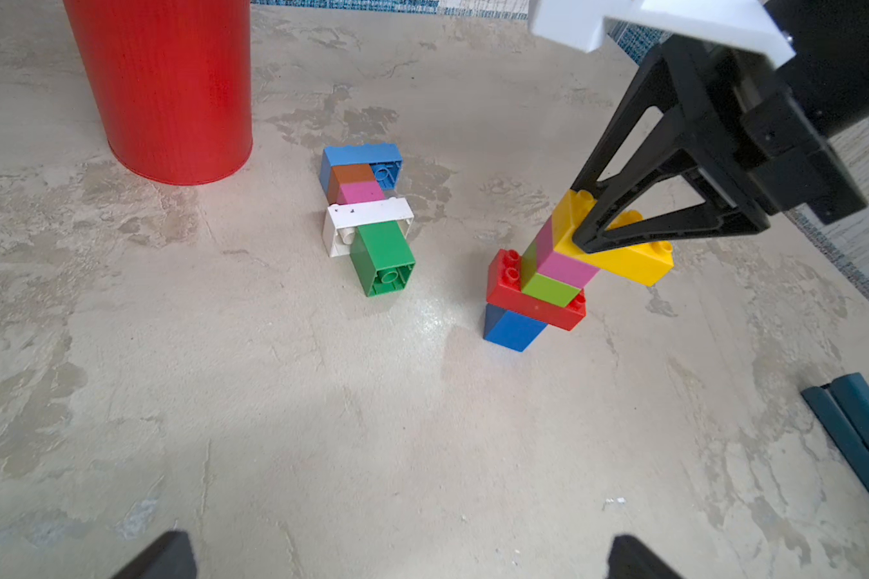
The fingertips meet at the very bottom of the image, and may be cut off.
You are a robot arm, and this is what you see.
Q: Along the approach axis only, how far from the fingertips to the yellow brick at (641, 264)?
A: 0.169 metres
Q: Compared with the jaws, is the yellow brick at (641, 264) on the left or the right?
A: Right
